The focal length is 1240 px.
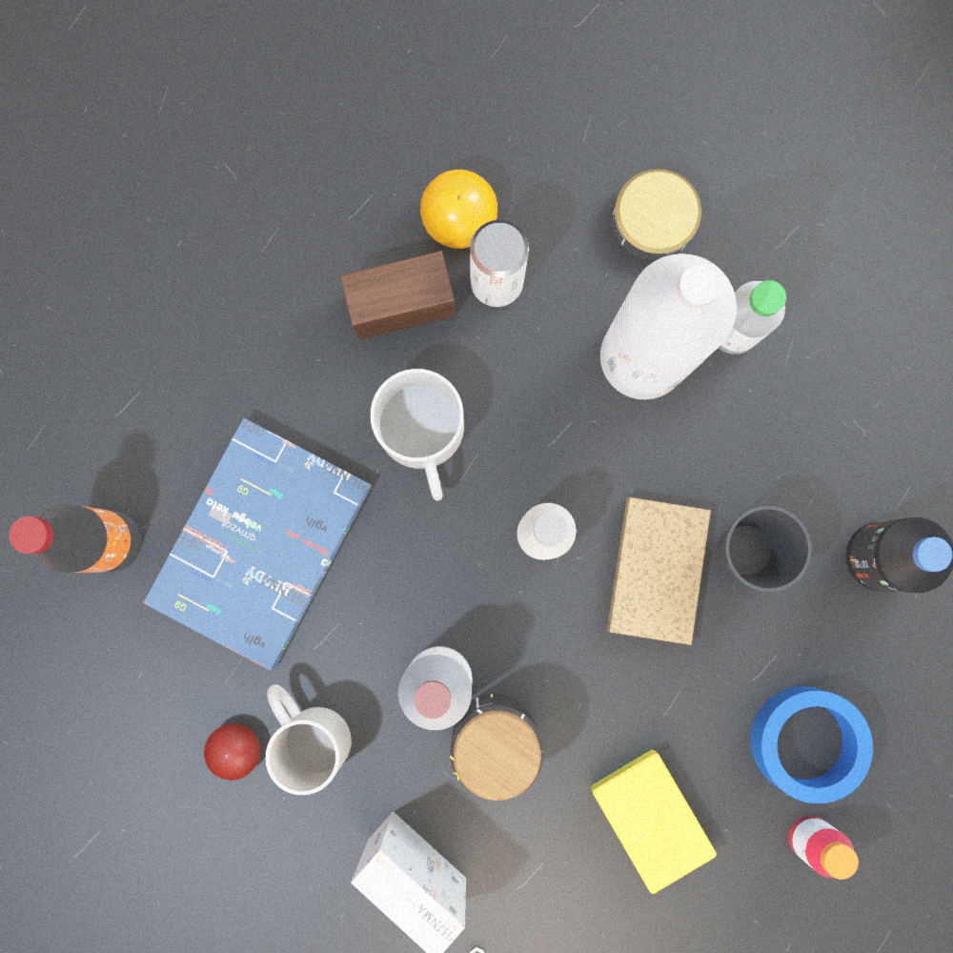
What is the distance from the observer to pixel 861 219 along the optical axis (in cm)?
125.8

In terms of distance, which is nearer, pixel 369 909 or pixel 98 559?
pixel 98 559

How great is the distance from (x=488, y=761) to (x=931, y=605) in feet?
1.567

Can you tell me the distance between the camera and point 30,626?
1.226 m

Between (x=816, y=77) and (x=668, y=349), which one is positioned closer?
(x=668, y=349)

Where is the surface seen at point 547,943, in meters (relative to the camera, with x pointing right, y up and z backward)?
(0.069, -0.452, -1.203)

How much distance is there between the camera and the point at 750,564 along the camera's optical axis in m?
1.227

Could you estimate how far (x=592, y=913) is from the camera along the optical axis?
3.955ft

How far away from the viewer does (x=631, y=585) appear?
1204mm

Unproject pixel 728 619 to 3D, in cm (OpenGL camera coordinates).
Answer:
(24.9, -14.2, -122.7)

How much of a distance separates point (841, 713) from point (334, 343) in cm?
60.9

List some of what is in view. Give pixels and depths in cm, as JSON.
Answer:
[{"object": "box", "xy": [413, 884], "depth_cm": 104.1}]

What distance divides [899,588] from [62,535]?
2.422 ft

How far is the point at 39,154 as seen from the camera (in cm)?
126.2

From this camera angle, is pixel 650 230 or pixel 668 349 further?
pixel 650 230

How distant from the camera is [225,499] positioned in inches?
47.46

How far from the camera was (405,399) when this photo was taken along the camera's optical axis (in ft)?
4.066

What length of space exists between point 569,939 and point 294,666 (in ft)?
1.232
